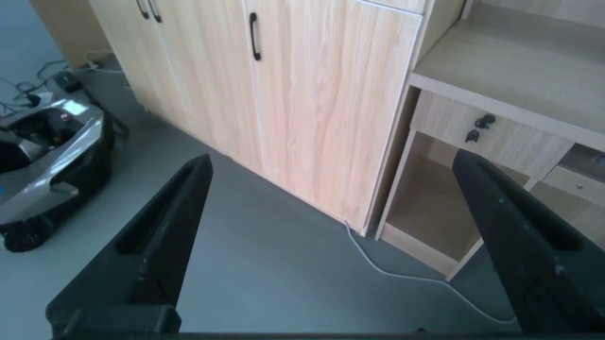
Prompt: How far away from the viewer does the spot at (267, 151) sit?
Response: Roughly 1.028 meters

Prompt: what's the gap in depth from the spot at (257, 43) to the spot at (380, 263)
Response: Roughly 0.252 meters

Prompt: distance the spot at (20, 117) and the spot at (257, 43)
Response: Roughly 0.965 meters

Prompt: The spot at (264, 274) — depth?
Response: Roughly 0.998 meters

